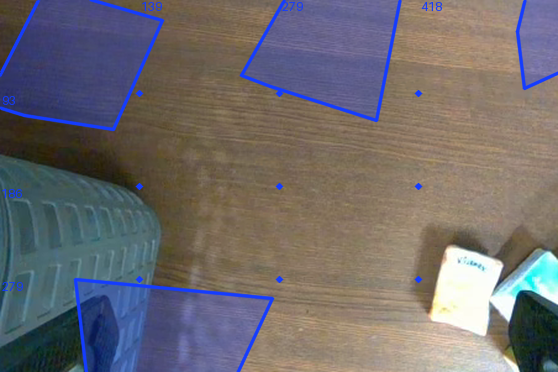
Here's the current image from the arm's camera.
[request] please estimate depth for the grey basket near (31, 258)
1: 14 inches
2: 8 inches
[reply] 2: 8 inches
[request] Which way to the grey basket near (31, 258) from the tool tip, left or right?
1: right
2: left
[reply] 2: left
